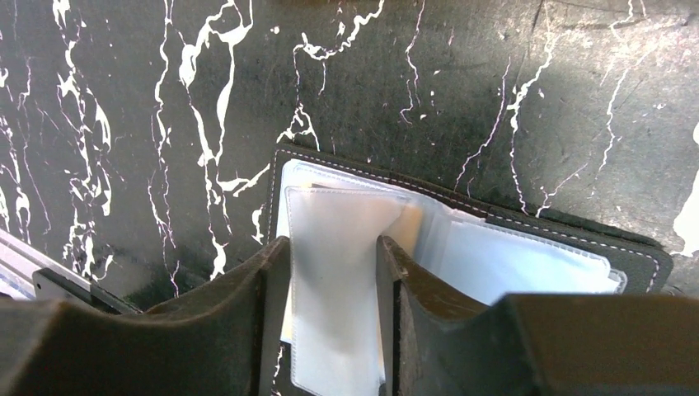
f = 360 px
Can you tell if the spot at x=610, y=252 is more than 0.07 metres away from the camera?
Yes.

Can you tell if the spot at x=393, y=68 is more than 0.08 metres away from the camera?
Yes.

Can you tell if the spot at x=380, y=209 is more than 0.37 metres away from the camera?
No.

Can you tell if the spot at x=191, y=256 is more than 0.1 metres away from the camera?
Yes.

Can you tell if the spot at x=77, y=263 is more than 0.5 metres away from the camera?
No.

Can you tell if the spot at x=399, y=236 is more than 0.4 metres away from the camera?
No.

